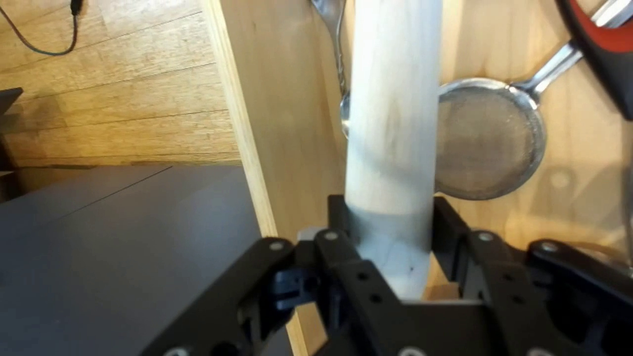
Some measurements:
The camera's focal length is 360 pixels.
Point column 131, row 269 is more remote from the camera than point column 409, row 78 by 42 cm.
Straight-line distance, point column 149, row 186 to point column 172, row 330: 106 cm.
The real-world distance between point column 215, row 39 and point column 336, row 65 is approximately 9 cm.
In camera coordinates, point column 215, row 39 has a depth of 17 cm.
